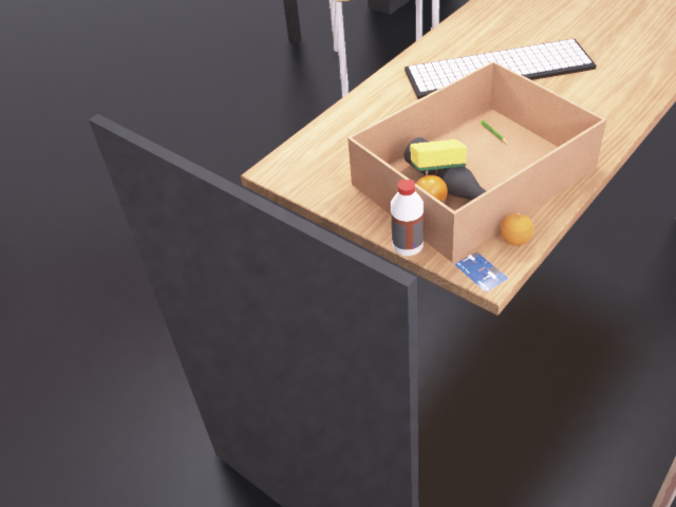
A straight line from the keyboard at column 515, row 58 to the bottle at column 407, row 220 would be 0.7 m long.
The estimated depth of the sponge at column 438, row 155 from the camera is 1.4 m.
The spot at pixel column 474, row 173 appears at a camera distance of 1.5 m.
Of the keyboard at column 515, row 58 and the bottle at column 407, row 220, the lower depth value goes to the bottle.
